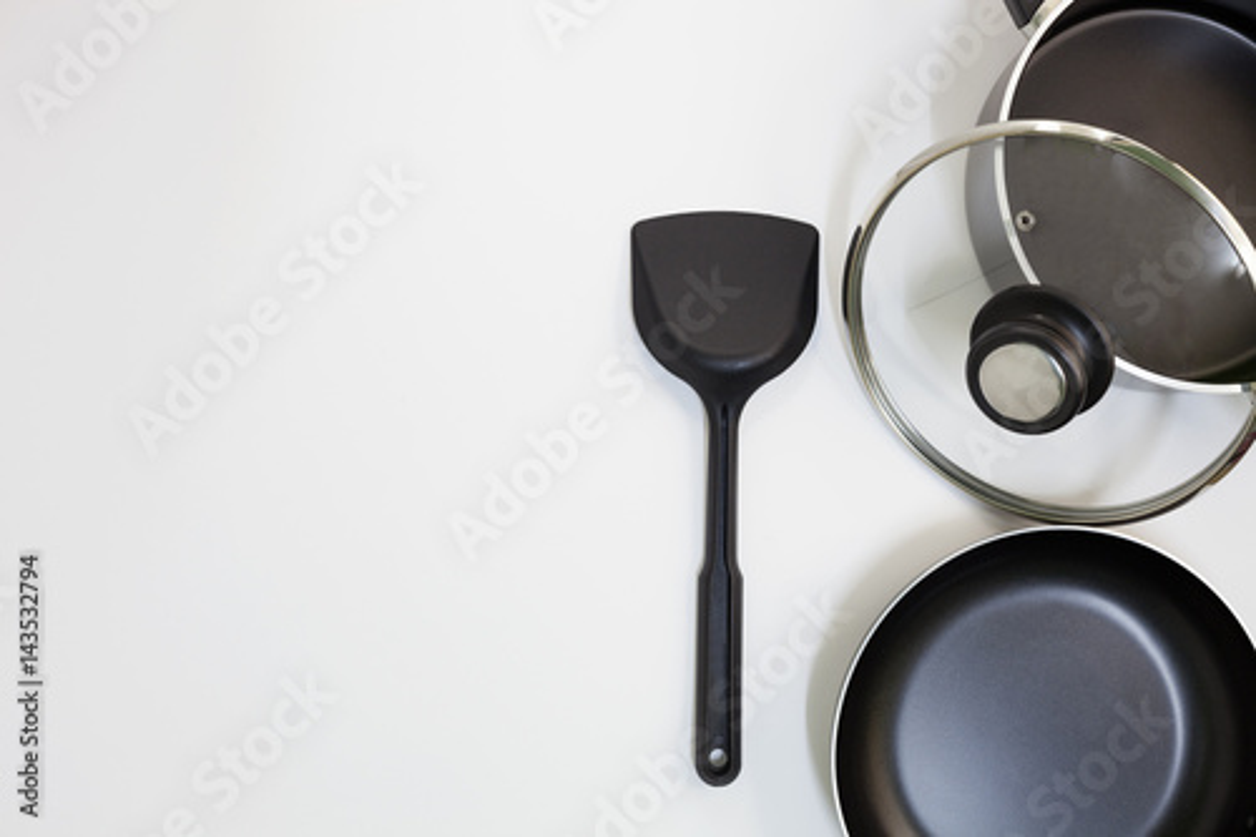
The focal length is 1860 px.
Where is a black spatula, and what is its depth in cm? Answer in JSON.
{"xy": [724, 358], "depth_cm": 106.2}
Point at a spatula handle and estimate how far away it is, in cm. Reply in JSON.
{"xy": [719, 612], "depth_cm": 104.9}
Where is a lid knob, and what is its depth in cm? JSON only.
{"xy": [1036, 360], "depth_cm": 94.5}
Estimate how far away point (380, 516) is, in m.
1.085
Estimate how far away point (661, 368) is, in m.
1.092
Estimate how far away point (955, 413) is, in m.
1.040
